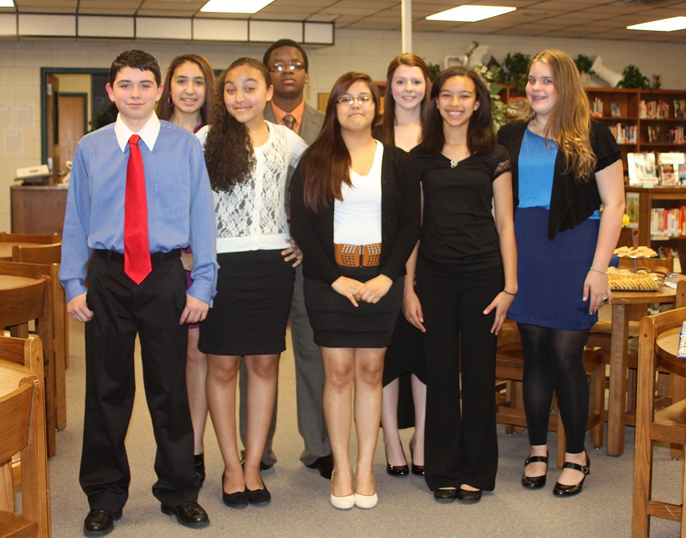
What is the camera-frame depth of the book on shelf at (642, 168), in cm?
759.4
